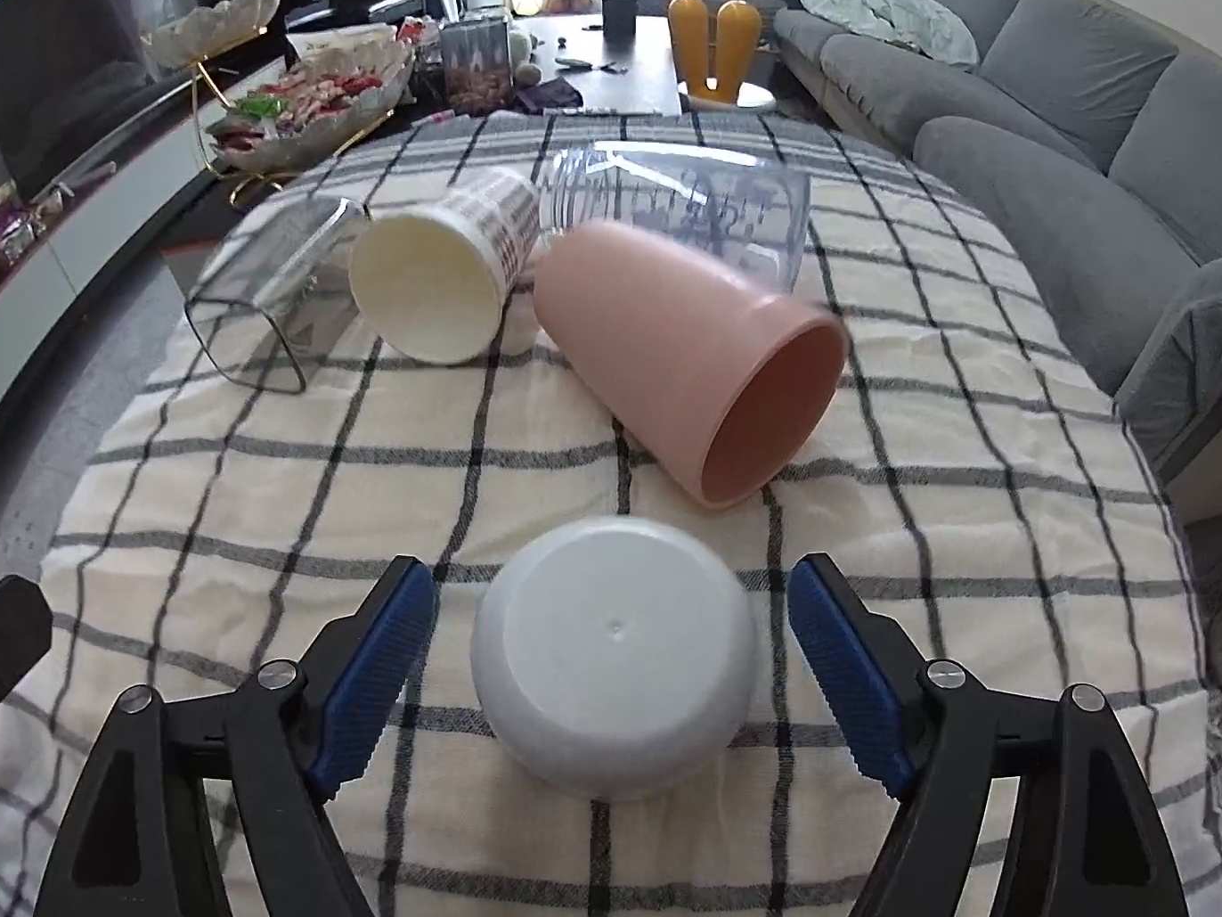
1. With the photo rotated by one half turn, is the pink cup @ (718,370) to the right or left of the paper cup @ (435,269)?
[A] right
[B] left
[B]
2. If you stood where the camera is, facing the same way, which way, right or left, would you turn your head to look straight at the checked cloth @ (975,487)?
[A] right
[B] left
[A]
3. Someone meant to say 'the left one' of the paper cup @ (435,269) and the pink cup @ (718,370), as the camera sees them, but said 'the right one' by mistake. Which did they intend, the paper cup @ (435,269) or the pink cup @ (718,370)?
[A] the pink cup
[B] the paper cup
[B]
